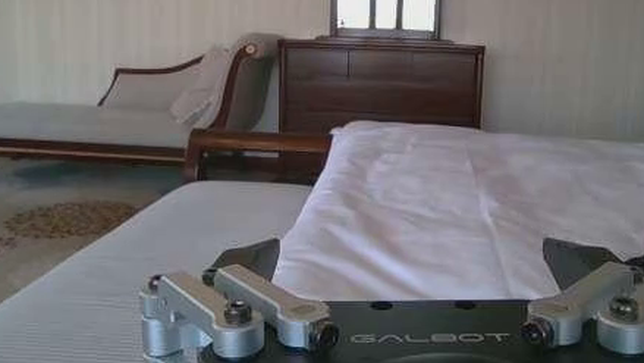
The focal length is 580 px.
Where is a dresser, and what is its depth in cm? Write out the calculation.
Location: (338, 81)
Edge pixels: (280, 85), (481, 85)
Apparent span = 481 - 280 = 201 px
Actual span ≈ 112.4 cm
Depth = focal length * actual span / apparent span = 580 * 112.4 / 201 = 324.3 cm
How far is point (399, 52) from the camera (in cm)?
320.5
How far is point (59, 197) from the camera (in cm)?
298.8
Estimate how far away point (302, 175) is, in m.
3.32
